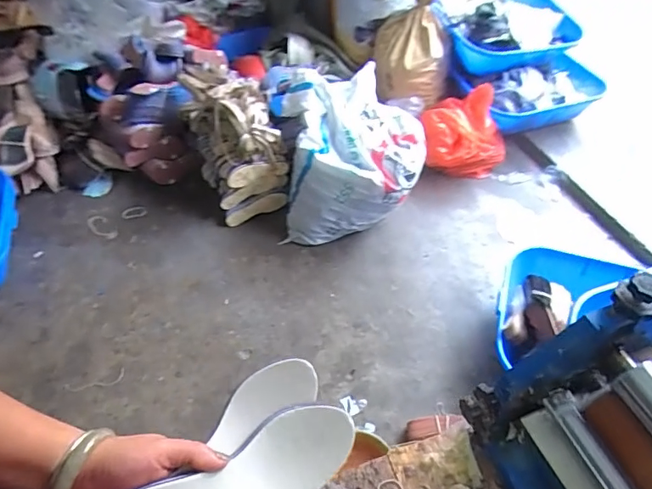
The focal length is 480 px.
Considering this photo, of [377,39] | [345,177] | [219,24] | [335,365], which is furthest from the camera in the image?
[219,24]

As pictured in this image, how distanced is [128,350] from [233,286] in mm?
380

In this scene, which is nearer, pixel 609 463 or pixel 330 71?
pixel 609 463

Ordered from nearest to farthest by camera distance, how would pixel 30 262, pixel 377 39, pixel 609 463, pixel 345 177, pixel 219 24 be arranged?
pixel 609 463 → pixel 345 177 → pixel 30 262 → pixel 377 39 → pixel 219 24

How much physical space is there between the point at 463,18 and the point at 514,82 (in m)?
0.362

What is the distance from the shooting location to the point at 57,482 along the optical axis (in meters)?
0.371

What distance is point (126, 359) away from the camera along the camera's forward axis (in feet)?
4.855

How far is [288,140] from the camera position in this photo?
1.949 meters

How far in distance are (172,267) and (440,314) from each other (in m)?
0.947

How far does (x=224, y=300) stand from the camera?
5.271 ft

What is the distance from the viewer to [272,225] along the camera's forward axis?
1846mm

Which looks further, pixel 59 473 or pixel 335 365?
pixel 335 365

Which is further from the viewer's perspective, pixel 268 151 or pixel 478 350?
pixel 268 151

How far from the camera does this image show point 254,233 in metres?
1.824

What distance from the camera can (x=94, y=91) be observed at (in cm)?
192.0

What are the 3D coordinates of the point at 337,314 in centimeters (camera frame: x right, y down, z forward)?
(3.7, 22.9, 156.9)

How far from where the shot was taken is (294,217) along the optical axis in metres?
1.789

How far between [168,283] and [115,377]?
34.3 centimetres

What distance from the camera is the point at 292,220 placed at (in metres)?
1.787

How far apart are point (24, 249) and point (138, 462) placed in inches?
69.24

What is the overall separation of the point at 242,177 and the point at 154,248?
0.416m

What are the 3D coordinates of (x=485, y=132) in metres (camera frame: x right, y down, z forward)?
(0.640, -0.453, 1.935)

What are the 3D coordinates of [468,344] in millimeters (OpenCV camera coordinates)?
(442, 310, 1493)
